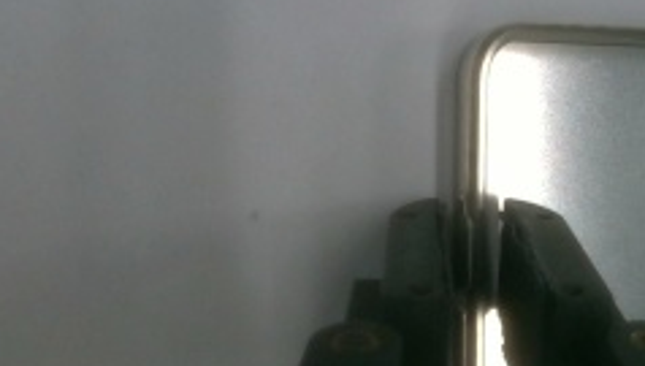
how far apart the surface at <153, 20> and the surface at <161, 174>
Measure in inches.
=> 1 in.
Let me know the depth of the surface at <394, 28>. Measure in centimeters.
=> 10 cm.
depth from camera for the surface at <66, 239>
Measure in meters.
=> 0.10 m.
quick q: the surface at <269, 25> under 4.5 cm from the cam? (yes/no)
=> No.
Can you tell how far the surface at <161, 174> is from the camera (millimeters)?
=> 103 mm.
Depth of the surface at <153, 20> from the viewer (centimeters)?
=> 10 cm.
